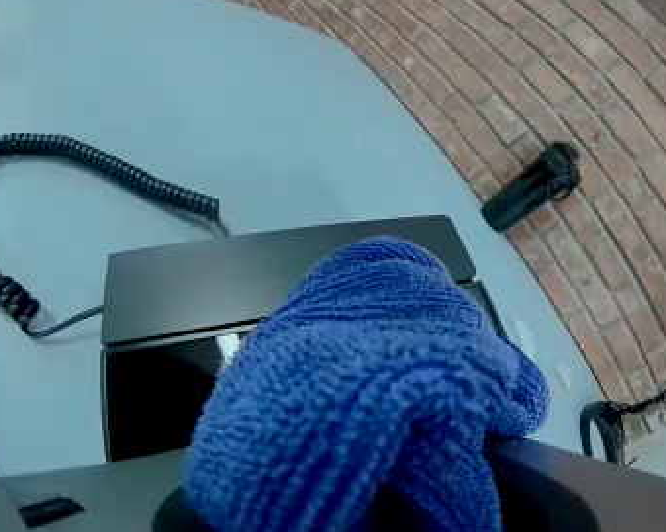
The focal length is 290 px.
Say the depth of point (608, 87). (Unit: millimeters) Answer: 352
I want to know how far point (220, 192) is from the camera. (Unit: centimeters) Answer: 22.2
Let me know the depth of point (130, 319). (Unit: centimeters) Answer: 11.8
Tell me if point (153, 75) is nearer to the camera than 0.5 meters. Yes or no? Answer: yes
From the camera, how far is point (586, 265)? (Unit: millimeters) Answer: 457
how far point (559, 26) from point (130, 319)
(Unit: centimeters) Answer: 75.8
